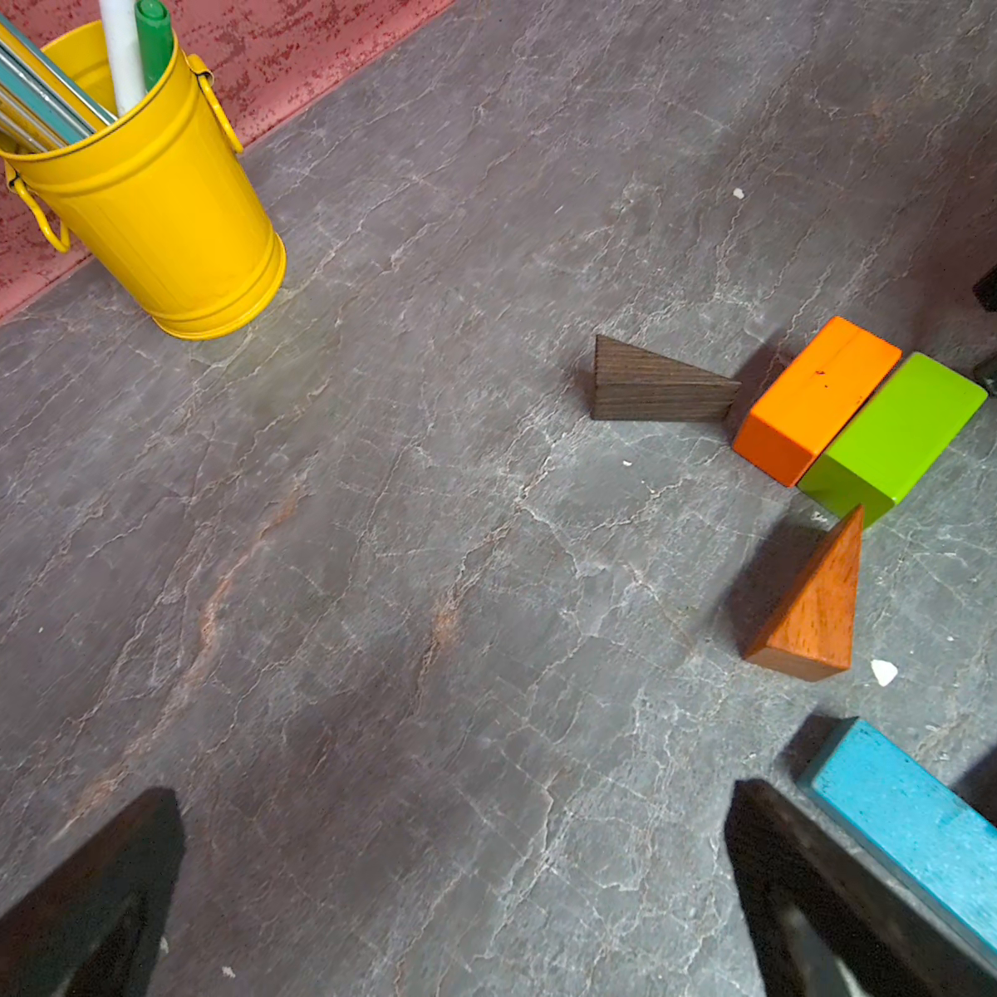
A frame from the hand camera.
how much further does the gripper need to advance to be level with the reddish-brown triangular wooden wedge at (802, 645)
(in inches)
approx. 3.4 inches
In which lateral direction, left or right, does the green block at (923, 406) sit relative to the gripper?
right
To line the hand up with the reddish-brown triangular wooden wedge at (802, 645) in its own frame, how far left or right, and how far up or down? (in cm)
11.8 centimetres to the right and 4.1 centimetres down
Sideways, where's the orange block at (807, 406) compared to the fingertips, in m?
0.141 metres to the right
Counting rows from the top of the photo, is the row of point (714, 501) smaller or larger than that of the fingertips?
smaller
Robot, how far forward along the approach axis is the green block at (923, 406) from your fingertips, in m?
approx. 0.146 metres
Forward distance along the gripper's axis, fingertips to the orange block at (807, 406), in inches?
approx. 6.0 inches
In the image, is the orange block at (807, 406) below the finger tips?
no
